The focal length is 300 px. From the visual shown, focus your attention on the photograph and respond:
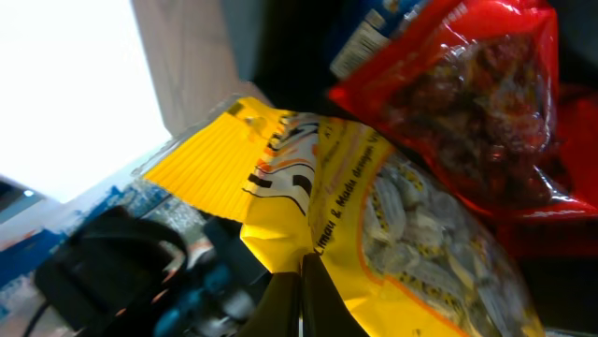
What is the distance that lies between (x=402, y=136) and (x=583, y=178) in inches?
3.01

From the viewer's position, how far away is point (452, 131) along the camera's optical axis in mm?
147

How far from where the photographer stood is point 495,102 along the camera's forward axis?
0.123m

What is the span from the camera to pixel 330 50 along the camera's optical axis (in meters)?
0.172

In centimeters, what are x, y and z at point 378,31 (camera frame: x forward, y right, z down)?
(14.2, 3.9, -6.4)

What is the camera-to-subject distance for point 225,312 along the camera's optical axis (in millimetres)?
184

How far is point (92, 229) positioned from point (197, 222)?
90.4 cm

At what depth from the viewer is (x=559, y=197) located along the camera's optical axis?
12.3 cm

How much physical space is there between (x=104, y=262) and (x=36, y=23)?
1.487 feet

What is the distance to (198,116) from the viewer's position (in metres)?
0.560

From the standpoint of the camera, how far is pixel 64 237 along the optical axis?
3.004 feet

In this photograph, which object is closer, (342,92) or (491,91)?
(491,91)

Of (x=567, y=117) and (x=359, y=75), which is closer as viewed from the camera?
(x=567, y=117)

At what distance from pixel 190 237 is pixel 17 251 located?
0.472 m

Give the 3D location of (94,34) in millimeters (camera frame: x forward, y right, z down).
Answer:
(510, -342, -226)

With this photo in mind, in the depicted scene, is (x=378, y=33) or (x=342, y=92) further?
(x=342, y=92)

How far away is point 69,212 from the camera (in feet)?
3.057
